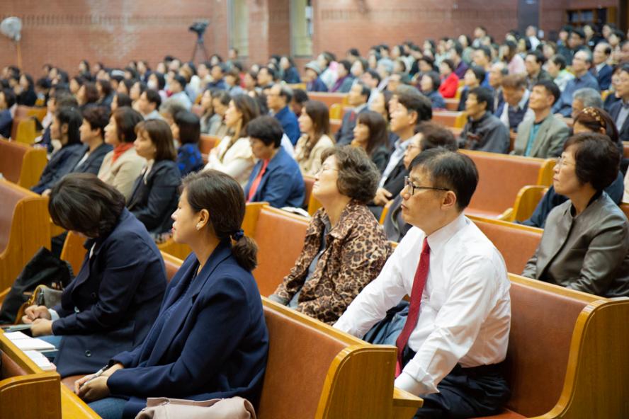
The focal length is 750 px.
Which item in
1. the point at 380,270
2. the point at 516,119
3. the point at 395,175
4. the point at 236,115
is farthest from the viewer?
the point at 516,119

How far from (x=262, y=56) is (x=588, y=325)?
1722 centimetres

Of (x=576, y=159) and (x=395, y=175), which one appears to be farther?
(x=395, y=175)

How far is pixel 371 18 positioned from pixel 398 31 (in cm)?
76

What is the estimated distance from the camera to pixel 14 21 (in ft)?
59.3

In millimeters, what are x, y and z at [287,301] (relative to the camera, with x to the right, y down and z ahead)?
(-124, 421, 3432)

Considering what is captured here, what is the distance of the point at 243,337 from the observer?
241 cm

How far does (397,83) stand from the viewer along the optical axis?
33.8 ft

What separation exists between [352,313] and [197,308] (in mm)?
622

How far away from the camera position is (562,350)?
8.17 ft

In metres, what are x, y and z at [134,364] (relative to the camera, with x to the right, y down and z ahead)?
(-0.64, 0.55, 2.67)

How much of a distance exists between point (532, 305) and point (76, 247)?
2.77m

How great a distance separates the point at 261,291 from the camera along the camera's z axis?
416 cm

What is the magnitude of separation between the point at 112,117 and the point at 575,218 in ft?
12.3

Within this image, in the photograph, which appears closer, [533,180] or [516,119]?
[533,180]

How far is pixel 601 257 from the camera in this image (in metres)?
2.99

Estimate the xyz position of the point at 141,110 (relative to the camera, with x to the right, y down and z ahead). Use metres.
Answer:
(-1.98, -1.14, 8.61)

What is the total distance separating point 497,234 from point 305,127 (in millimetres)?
2943

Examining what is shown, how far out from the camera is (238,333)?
2363 millimetres

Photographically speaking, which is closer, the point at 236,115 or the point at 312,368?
the point at 312,368

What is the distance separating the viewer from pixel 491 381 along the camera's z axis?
8.26ft

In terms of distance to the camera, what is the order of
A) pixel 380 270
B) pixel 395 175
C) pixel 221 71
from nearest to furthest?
pixel 380 270 → pixel 395 175 → pixel 221 71

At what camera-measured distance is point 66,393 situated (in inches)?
99.7
